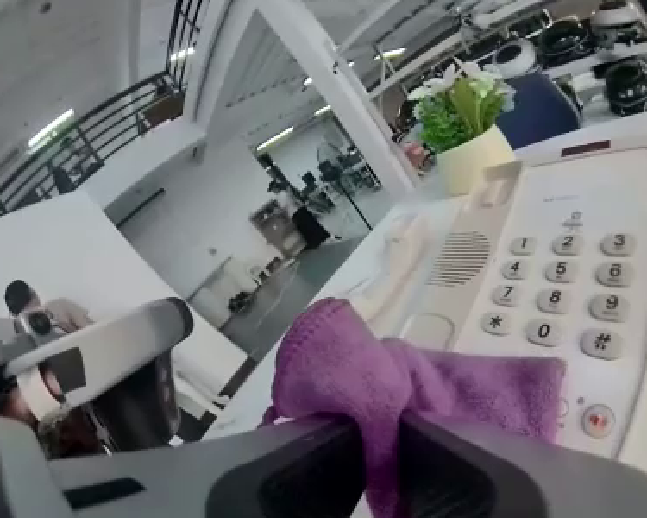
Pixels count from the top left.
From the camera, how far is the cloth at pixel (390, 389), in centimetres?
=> 9 centimetres
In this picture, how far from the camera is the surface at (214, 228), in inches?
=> 194 inches
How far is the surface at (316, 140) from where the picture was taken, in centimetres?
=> 568 centimetres
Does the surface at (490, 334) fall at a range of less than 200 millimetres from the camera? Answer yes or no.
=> Yes
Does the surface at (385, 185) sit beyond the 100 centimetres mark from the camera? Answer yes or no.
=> Yes
